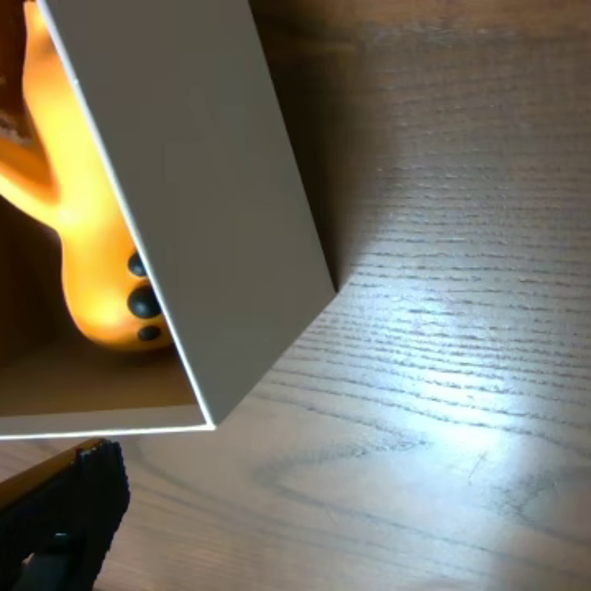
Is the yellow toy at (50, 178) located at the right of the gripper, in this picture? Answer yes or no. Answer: No.
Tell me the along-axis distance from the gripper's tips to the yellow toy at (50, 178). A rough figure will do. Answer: 5 inches from the fingertips.
